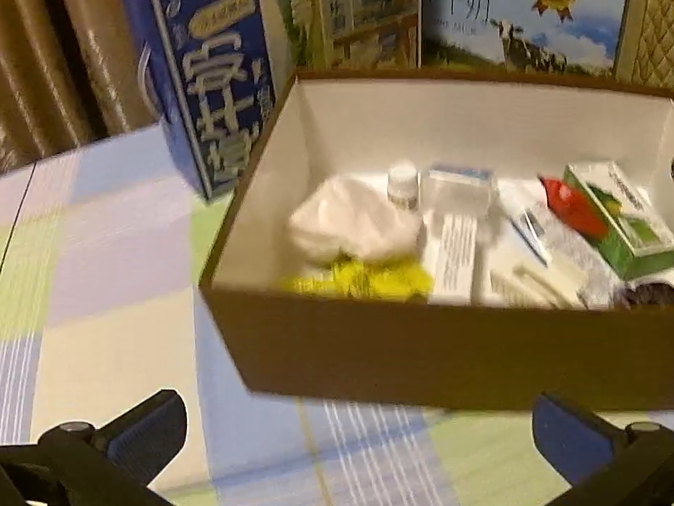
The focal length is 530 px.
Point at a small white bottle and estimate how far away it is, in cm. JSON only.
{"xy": [402, 175], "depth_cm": 43.4}
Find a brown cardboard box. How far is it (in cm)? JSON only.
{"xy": [335, 123], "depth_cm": 46.9}
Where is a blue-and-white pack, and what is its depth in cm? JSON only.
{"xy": [224, 17], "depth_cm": 39.1}
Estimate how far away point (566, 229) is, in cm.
42.1
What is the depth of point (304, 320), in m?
0.28
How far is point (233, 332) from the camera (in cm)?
30.2
